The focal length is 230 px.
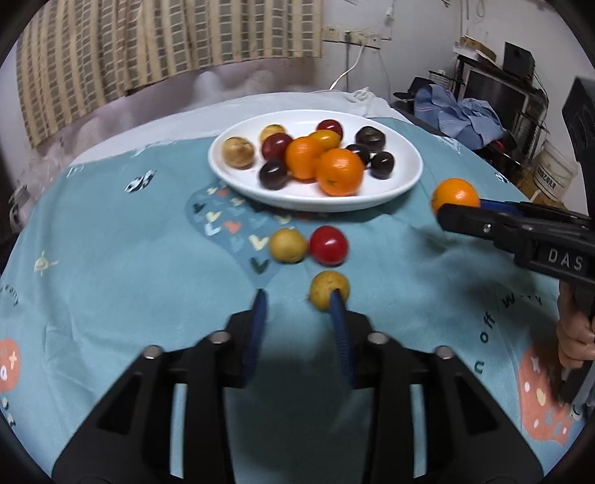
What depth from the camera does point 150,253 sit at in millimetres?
174

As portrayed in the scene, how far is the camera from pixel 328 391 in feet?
0.357

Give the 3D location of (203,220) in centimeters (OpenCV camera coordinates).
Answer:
(-8.6, -1.4, 19.6)

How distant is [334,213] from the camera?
0.207 m

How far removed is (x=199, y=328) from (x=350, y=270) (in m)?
0.118

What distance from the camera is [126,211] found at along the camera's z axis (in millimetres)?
215

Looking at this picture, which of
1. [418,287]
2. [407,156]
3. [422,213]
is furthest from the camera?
[407,156]

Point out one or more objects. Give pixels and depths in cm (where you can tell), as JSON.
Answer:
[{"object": "blue cloth", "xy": [112, 261], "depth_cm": 16.7}, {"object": "orange", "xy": [454, 194], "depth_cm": 12.5}, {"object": "yellow fruit", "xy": [329, 289]}]

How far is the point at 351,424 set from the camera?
0.093 m

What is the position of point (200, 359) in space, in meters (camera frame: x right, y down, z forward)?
(-0.032, 0.041, 0.063)

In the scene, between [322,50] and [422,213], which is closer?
[422,213]

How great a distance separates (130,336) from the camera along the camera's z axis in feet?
0.402

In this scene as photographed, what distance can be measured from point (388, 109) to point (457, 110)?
0.766 metres

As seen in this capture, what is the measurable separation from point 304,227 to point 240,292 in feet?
0.252

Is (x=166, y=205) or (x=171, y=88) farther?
(x=171, y=88)

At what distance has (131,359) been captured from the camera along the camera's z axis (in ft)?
0.363

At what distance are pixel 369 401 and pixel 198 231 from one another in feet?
0.608

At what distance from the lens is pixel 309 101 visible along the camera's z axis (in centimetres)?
46.5
